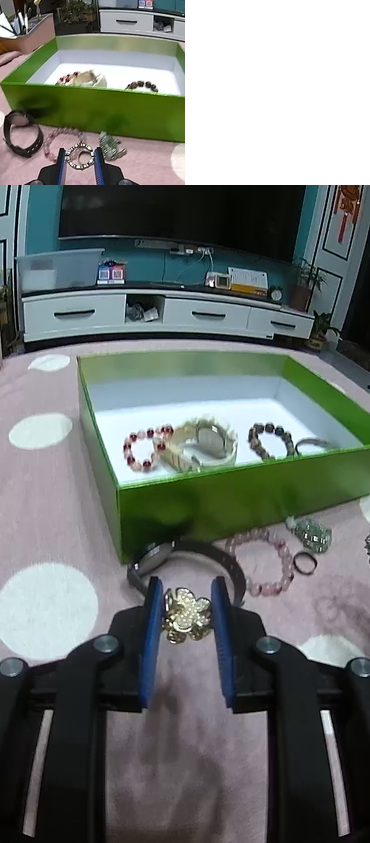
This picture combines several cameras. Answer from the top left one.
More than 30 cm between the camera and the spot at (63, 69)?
Yep
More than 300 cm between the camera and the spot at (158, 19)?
Nope
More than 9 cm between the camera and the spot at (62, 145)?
Yep
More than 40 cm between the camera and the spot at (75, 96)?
Nope
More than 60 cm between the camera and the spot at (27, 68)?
Nope
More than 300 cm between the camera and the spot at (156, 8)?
Nope
